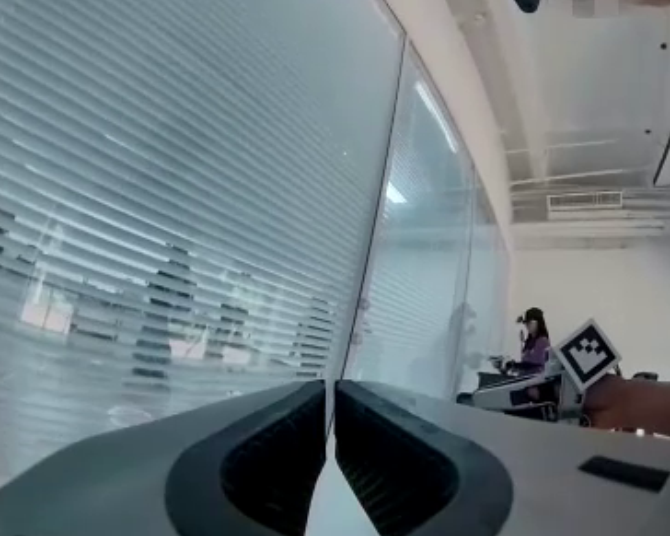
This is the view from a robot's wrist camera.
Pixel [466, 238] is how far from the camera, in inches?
59.1 inches.
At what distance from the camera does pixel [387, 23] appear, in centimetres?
83.9 centimetres.
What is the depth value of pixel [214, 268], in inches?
17.2 inches.
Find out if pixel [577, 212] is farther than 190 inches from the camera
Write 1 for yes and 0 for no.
0
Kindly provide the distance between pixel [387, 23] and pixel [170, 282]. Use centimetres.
116.2 centimetres.
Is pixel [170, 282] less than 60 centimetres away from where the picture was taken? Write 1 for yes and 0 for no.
1
